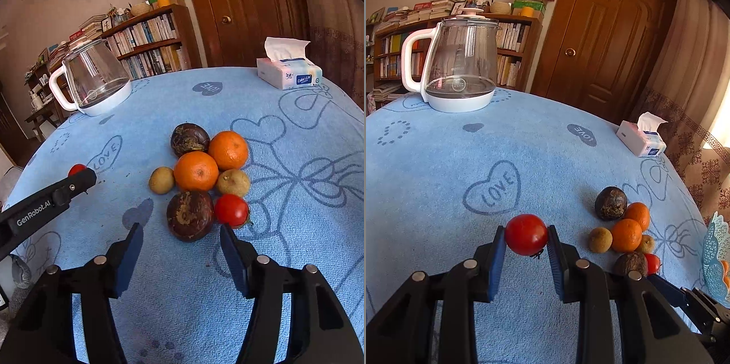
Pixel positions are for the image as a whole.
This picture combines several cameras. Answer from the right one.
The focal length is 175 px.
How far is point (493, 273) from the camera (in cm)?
7.6
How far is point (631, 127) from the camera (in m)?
0.34
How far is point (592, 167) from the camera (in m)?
0.26
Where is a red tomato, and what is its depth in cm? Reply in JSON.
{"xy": [526, 234], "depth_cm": 10.6}
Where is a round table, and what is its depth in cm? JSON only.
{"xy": [413, 183], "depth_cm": 16.3}
